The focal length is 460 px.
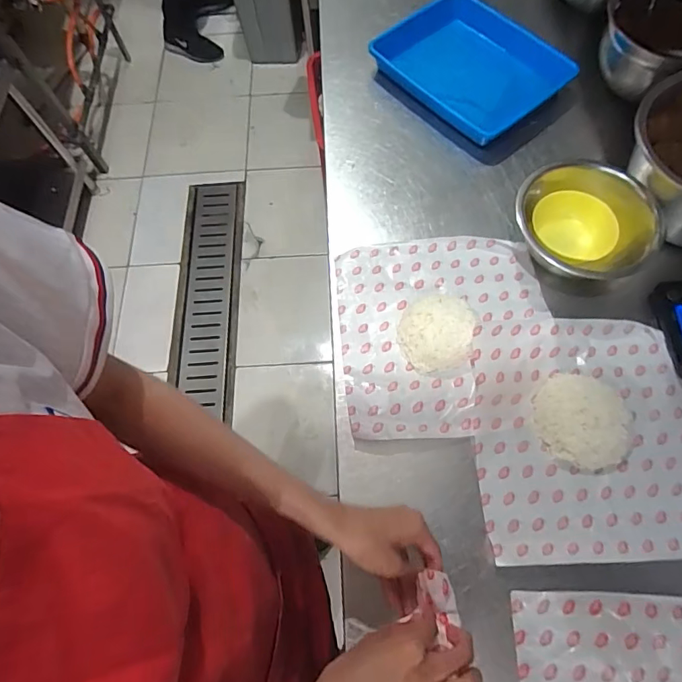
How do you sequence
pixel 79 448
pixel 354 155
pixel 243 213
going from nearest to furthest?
pixel 79 448, pixel 354 155, pixel 243 213

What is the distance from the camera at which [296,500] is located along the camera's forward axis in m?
0.395

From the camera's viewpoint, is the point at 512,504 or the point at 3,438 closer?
the point at 3,438

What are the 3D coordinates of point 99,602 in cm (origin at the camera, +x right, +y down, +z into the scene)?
(-10.5, 11.4, 20.2)

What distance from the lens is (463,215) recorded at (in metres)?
0.618

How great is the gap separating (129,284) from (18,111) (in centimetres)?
66.2

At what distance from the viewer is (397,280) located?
0.584 metres

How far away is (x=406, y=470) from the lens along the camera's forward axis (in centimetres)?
50.1

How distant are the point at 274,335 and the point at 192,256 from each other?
45.0cm

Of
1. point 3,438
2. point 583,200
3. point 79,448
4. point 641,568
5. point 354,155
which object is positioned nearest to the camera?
point 3,438

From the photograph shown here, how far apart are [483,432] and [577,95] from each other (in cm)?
57.2

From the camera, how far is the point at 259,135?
1.812 meters

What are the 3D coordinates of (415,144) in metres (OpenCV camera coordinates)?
(0.112, -0.297, 0.682)

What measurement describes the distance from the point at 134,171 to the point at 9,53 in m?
0.535

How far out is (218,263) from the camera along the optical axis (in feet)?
5.294

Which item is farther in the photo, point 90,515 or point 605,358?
point 605,358

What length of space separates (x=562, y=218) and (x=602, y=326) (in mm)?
149

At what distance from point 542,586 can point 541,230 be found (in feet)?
1.373

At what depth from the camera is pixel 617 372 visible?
0.529m

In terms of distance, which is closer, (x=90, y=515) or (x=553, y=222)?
(x=90, y=515)

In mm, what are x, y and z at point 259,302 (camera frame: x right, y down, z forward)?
(-272, -130, 1542)

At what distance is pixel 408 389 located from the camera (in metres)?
0.525

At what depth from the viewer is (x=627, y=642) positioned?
1.393ft
